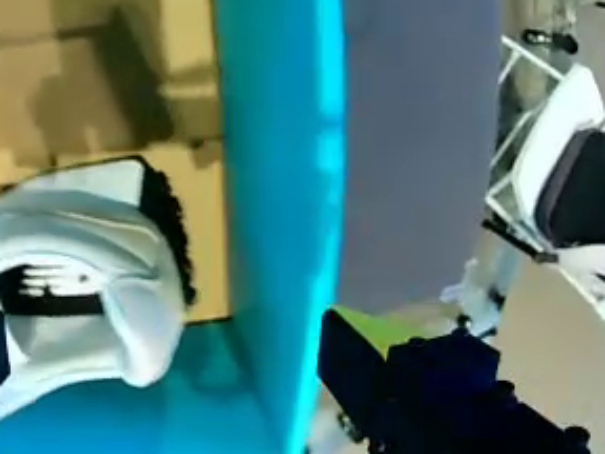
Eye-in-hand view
Estimate depth: the spot at 30,80. Use inches.
Its depth is about 8.0 in.
Please tell me whether the spot at 185,173 or the spot at 326,442 is farther from the camera.
It would be the spot at 326,442.
The spot at 143,312 is how far from the camera, in inches?
Maybe 6.9 in.
Along the viewing direction, how far away is the spot at 120,200, in inches?
The depth is 9.1 in.
Tell me the distance from the camera to the spot at 383,7. Use inches.
The depth is 10.6 in.
What depth would a depth sensor at the camera report for the spot at 135,413, in inches?
9.3 in.
